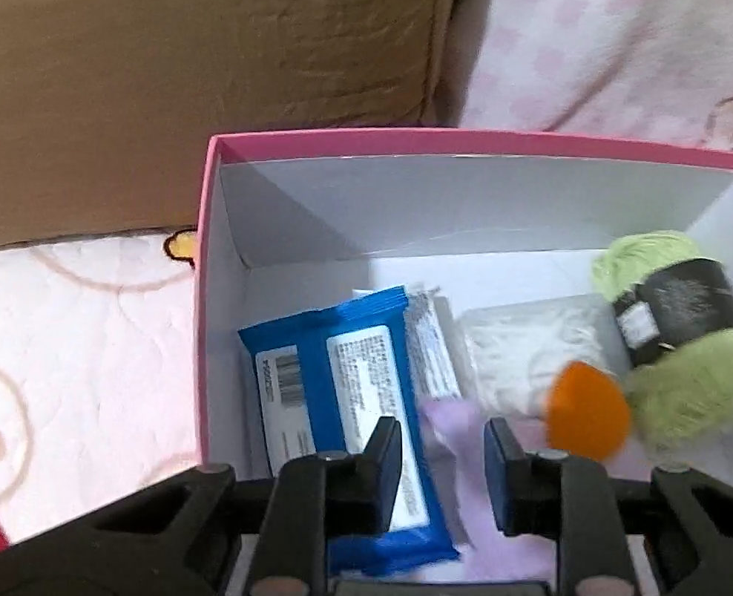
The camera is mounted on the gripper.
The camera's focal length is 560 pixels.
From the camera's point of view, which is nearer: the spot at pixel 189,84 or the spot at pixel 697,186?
the spot at pixel 189,84
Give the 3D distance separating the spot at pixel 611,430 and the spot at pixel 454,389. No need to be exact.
approx. 0.08m
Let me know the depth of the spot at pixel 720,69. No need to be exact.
approx. 0.25m
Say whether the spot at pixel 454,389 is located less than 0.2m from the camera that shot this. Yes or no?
no
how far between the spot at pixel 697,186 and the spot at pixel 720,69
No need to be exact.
approx. 0.07m
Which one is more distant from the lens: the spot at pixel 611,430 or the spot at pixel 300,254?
the spot at pixel 300,254
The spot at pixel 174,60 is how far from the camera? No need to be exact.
approx. 0.21m
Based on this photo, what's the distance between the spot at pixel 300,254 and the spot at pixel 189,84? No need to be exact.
approx. 0.12m
